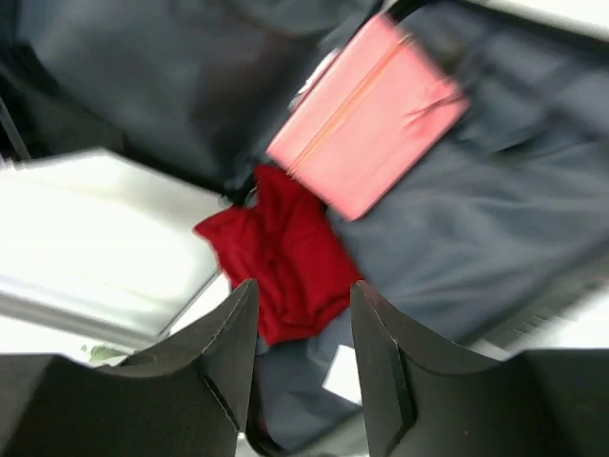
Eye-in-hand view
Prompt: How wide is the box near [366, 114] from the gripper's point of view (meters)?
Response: 0.194 m

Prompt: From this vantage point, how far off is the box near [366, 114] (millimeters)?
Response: 412 mm

